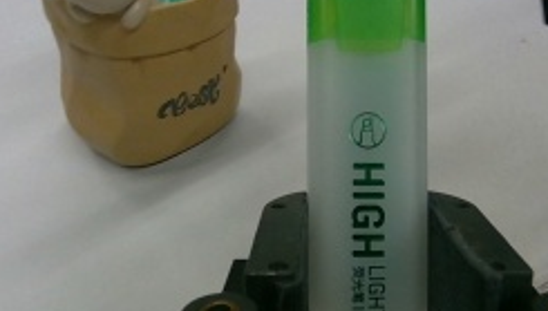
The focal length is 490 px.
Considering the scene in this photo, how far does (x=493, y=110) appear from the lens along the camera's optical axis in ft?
0.929

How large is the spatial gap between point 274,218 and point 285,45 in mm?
246

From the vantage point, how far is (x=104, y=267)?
0.201 meters

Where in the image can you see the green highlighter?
(367, 155)

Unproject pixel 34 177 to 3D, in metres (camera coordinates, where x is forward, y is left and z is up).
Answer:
(0.232, 0.108, -0.011)

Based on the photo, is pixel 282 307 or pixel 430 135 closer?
pixel 282 307

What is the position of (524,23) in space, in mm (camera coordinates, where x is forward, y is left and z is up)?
(358, -190, 100)

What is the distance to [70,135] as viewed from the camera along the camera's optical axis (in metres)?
0.253

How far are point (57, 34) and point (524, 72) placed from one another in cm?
27.2

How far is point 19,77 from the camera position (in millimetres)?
283

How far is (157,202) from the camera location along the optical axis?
8.86 inches

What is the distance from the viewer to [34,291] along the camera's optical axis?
192mm

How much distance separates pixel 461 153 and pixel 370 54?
0.195 m

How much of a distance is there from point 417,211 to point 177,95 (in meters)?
0.155

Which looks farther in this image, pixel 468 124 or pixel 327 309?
pixel 468 124

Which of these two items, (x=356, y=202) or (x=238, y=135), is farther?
(x=238, y=135)

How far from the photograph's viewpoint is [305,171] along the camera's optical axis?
0.794 feet

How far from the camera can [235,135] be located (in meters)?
0.258
